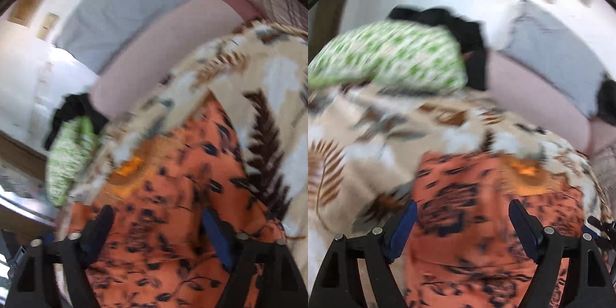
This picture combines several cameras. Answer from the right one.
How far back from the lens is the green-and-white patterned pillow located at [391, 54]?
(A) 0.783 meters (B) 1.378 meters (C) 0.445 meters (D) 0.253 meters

D

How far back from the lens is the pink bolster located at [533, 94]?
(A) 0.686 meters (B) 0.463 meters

B

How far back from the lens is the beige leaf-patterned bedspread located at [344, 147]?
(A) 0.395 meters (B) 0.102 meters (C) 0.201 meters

C

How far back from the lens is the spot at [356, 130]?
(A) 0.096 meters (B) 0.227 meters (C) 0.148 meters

B

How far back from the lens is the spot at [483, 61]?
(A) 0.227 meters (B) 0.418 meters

B

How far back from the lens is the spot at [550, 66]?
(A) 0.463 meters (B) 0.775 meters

A

